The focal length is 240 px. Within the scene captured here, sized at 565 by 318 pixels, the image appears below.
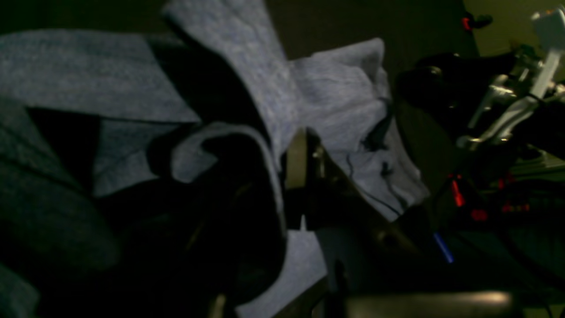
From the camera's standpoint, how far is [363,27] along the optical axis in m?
0.32

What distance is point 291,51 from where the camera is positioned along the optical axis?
0.24 m

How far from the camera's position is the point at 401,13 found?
0.39m

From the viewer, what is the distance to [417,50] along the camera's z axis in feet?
1.31

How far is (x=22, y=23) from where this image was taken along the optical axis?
5.17 inches

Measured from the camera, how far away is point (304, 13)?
0.856 ft

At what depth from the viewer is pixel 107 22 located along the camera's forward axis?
0.507 feet

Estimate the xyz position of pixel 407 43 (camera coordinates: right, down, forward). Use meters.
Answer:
(0.193, -0.190, 0.383)

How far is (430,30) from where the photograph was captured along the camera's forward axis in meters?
0.45

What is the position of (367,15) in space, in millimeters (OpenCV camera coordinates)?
(110, -201, 329)

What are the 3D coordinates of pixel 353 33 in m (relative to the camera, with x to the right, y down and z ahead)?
(0.084, -0.162, 0.302)

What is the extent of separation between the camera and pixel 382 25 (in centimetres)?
34.8
